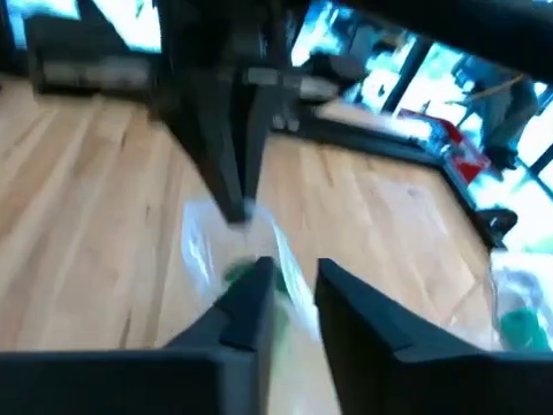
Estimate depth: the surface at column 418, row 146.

71.2 centimetres

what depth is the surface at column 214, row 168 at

18.1 centimetres

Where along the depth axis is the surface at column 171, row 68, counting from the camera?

16.7 centimetres

